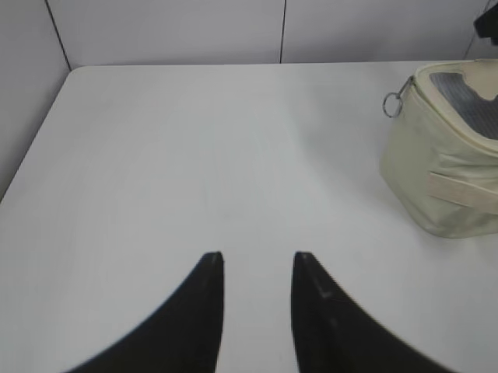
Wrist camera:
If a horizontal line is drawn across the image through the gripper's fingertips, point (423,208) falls above it.
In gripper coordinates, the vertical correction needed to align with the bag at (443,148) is 3.3 cm down.
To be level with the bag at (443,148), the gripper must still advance 25.8 cm.
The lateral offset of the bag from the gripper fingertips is 18.2 cm right.
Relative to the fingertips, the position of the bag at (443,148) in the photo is higher.
